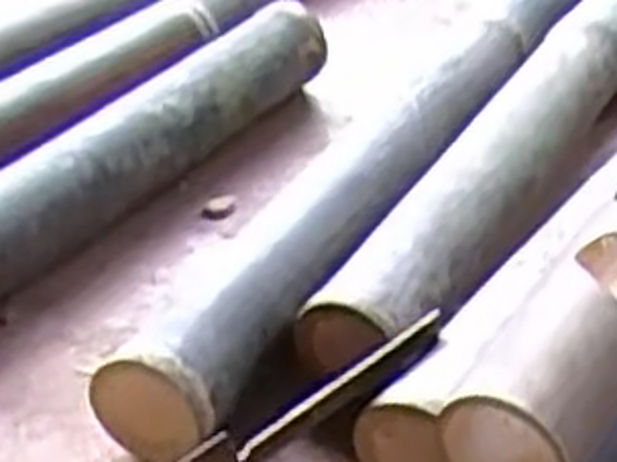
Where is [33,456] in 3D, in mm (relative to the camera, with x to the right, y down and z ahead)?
(-162, 133, 829)

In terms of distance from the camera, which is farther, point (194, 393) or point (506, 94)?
point (506, 94)

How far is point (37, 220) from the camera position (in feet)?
3.066

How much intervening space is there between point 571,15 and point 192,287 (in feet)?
1.308

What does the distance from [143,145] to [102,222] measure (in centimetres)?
6.8

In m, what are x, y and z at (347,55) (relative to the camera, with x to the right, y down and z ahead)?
(0.035, -0.160, 1.297)

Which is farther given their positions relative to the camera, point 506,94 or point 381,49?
point 381,49

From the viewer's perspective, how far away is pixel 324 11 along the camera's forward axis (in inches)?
50.53

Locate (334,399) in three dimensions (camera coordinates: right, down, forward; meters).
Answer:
(0.015, 0.093, 0.778)

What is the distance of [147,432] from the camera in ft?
2.662

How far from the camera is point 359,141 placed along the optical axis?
101.7 centimetres

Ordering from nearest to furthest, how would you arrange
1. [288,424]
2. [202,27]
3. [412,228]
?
[288,424] < [412,228] < [202,27]

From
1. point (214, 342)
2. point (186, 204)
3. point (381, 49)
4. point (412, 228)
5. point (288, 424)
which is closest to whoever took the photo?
point (288, 424)

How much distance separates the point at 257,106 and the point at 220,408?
359 millimetres

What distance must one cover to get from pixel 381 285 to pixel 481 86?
26.7cm

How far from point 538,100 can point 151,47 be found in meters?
0.312

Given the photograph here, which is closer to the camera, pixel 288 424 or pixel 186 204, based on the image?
pixel 288 424

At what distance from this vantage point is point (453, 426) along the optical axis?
715 millimetres

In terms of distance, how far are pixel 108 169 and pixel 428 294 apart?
0.246m

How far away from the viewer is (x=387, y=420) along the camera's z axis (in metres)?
0.786

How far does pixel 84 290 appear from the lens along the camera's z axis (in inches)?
37.72

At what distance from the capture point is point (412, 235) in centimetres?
91.5

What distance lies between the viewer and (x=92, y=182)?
0.963 metres
